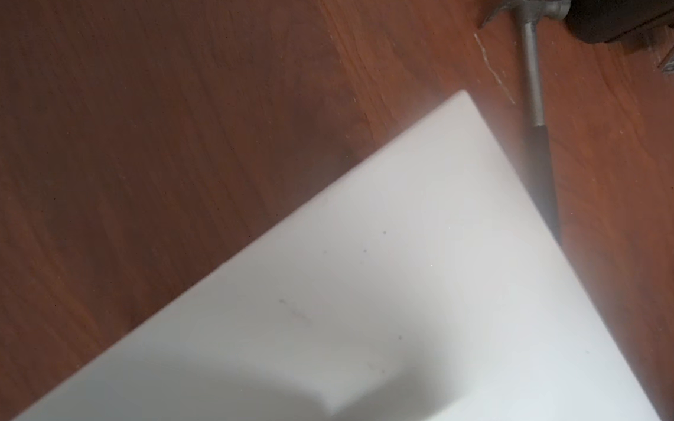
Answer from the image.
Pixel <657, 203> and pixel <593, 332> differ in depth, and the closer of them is pixel <593, 332>.
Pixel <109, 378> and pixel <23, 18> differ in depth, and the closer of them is pixel <109, 378>.
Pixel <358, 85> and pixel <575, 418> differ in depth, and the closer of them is pixel <575, 418>.
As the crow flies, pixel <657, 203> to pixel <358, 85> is twenty-five centimetres.
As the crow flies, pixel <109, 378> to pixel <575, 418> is twelve centimetres.
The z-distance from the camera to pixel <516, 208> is eleven centimetres.
